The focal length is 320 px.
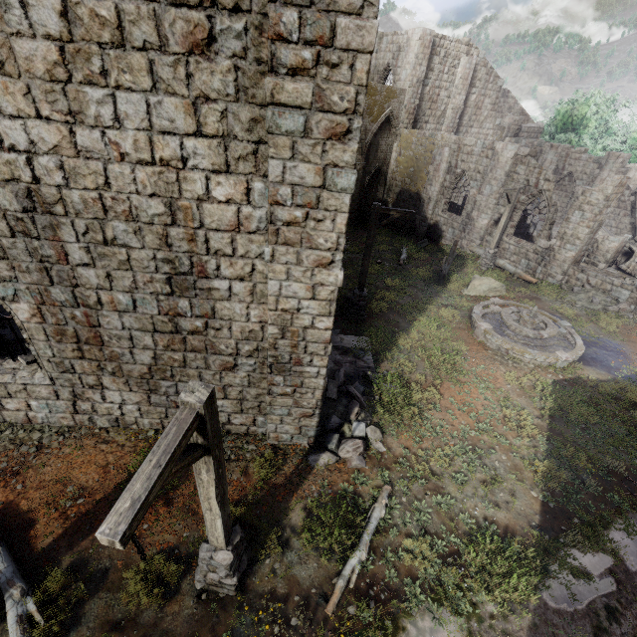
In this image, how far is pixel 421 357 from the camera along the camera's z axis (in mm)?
11711

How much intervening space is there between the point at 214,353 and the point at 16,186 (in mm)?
4380

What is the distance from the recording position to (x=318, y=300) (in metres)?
6.01

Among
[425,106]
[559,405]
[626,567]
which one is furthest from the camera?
[425,106]

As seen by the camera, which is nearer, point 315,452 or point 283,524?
point 283,524

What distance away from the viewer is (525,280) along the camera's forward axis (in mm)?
17906

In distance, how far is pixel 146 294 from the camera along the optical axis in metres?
6.30

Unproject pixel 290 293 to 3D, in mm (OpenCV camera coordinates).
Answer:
(-528, -473, 5934)

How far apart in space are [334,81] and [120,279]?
5.05 metres

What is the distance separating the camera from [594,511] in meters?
7.32

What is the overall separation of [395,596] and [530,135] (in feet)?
139

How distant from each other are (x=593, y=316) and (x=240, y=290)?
55.8 feet

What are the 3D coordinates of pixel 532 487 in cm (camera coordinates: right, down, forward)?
(526, 414, 781)

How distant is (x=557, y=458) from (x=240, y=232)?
9842mm

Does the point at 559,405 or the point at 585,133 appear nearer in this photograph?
the point at 559,405

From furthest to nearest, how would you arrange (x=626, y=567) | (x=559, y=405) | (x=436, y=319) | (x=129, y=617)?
(x=436, y=319)
(x=559, y=405)
(x=626, y=567)
(x=129, y=617)

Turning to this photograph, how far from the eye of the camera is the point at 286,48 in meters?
3.97

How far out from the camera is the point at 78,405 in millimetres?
8109

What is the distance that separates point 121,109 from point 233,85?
168cm

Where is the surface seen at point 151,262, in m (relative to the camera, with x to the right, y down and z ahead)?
(-3.10, -1.05, 5.93)

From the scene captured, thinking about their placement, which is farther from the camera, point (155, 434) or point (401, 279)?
point (401, 279)

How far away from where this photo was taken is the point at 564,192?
29.0 m

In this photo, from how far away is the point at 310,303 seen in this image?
19.8ft
